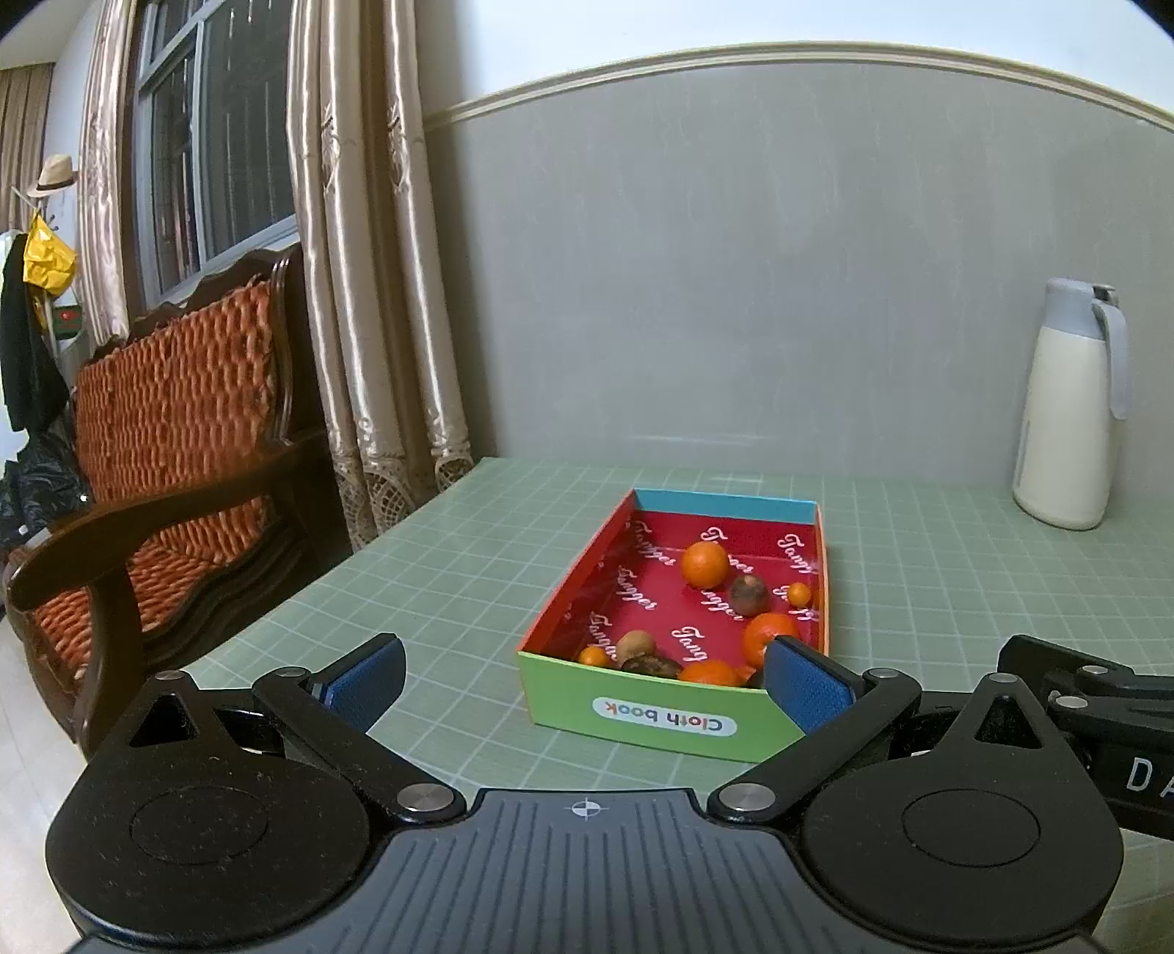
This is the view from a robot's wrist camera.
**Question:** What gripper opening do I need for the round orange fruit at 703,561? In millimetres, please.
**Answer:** 39 millimetres

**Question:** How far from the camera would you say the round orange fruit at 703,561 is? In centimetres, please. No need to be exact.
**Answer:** 42 centimetres

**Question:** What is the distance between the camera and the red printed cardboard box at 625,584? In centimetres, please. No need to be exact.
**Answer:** 45 centimetres

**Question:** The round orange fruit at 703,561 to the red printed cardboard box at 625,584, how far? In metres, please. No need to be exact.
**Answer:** 0.07 metres

